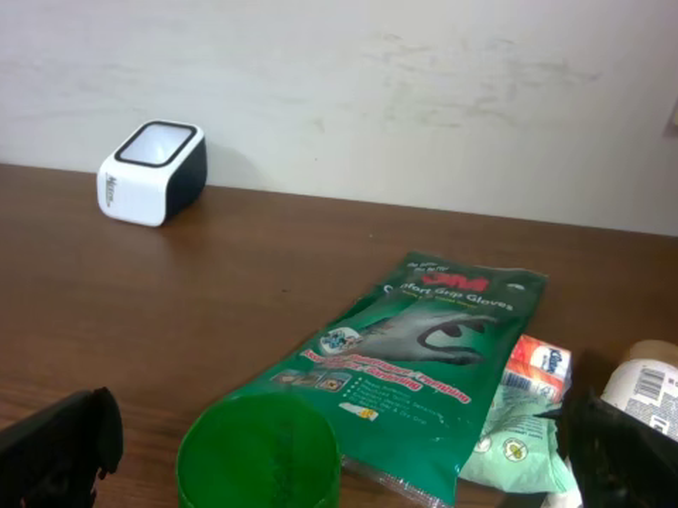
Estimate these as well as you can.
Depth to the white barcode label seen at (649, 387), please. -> 285 millimeters
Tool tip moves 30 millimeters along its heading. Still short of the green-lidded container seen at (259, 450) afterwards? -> yep
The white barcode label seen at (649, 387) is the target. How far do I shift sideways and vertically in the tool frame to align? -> 198 millimeters to the right, then 124 millimeters down
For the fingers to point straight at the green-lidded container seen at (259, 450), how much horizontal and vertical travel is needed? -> 30 millimeters to the left, then 81 millimeters down
